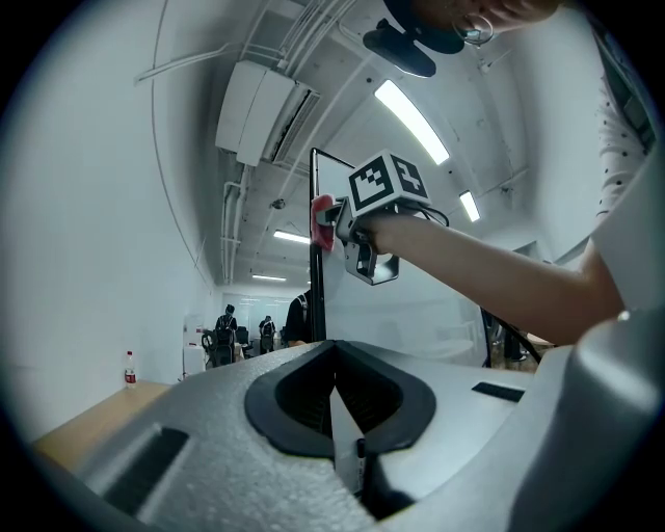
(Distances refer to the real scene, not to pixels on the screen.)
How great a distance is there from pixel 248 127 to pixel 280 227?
2566 mm

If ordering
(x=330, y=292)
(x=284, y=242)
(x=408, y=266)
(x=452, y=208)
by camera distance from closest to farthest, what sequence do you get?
(x=330, y=292) < (x=408, y=266) < (x=452, y=208) < (x=284, y=242)

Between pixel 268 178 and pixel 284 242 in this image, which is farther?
pixel 284 242

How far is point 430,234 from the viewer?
0.169 meters

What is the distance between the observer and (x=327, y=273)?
0.316 m

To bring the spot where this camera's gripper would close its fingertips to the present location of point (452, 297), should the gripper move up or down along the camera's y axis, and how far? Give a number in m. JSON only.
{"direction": "down", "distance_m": 0.101}

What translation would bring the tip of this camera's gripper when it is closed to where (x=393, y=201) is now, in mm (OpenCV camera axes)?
(59, -124, 54)

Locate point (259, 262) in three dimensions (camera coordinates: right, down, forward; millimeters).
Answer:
(-2281, -50, 4557)

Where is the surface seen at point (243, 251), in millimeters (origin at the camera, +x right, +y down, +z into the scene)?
(-2701, -362, 4342)

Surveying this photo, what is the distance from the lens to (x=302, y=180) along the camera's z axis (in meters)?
2.428

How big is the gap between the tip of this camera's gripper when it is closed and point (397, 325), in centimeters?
33.1

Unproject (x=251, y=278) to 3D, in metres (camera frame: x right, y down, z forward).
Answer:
(-2.473, 0.455, 4.440)

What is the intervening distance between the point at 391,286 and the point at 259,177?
279.8cm

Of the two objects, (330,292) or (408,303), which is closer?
(330,292)

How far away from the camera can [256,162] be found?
143.5 centimetres

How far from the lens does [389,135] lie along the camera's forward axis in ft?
5.687

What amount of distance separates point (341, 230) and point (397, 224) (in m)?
0.076

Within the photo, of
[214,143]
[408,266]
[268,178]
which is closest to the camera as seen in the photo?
[408,266]

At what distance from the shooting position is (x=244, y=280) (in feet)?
14.257

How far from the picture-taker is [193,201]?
4.844ft

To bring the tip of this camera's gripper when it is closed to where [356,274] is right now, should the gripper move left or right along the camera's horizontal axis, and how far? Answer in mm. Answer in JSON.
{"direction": "right", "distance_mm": 27}

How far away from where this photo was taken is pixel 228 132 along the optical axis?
3.446 feet

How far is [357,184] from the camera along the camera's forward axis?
7.24 inches

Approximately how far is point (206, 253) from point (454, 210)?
5.393 metres

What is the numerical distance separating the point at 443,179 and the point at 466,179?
515mm

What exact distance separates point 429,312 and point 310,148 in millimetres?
2376

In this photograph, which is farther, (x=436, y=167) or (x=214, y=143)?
(x=436, y=167)
